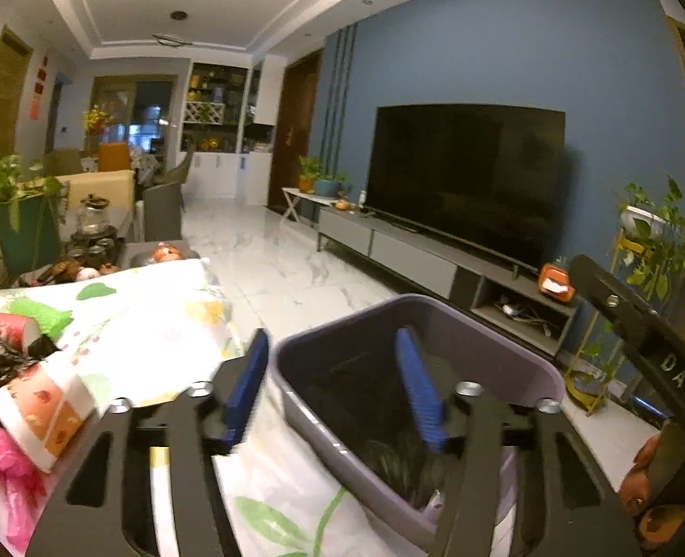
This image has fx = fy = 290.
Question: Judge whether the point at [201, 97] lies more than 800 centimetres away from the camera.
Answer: No

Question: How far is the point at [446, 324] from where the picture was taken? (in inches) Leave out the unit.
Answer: 13

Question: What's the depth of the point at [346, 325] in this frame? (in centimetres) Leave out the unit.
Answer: 28

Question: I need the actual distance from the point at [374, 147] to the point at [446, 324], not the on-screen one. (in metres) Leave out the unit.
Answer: 2.01

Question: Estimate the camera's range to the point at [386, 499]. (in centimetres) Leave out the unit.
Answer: 13

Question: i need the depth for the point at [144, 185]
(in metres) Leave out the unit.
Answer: 2.53

